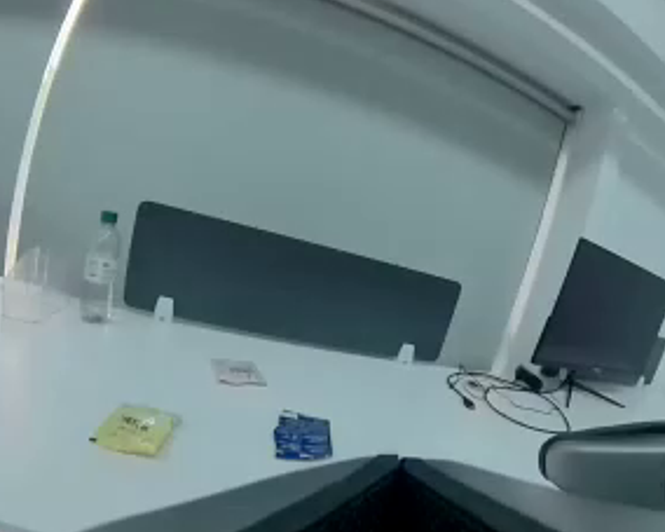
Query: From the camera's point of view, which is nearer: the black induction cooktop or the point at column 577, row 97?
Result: I don't see any black induction cooktop in this image.
